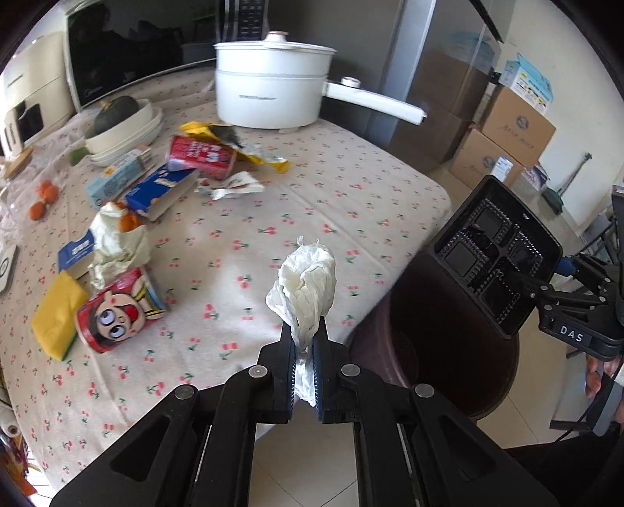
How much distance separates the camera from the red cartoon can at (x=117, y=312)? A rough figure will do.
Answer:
About 0.14 m.
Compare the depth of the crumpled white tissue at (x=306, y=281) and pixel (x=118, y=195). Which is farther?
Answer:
Pixel (x=118, y=195).
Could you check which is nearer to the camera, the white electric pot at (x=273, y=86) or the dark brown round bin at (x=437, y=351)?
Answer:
The white electric pot.
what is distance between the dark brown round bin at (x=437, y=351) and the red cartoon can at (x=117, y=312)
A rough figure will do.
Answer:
About 0.55 m.
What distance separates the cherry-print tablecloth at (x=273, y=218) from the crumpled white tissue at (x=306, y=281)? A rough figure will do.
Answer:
About 0.15 m.
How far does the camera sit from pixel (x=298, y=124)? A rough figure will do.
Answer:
About 0.40 m.
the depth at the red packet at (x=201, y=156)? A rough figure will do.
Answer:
About 0.25 m.
